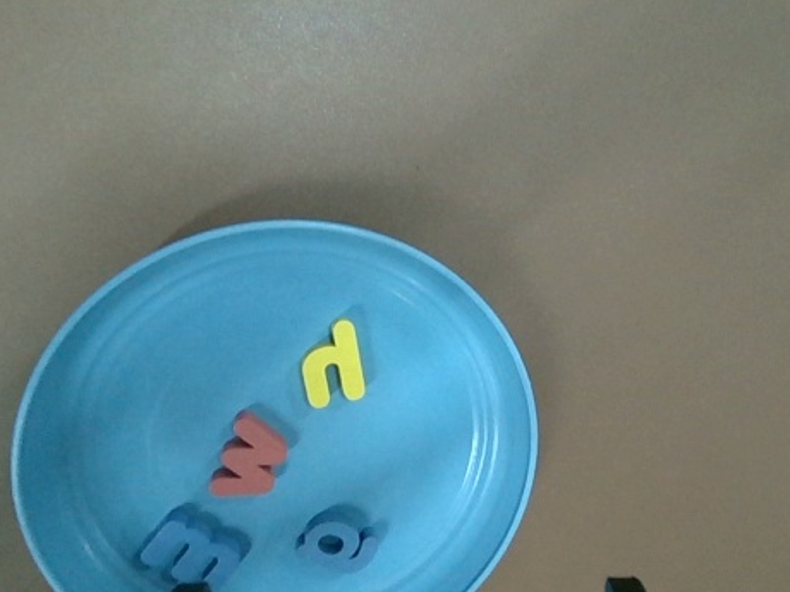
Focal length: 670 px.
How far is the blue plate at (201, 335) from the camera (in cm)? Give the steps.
Physical span ≈ 19.4 cm
Opposite edges: (37, 366), (513, 530)
Span in pixels = √((513 - 37)² + (530 - 366)²) = 503 px
Distance = focal length · physical span / span in pixels = 670 · 19.4 / 503 = 25.8 cm
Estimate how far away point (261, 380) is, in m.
0.27
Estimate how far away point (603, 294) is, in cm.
29.6
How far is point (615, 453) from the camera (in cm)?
32.4
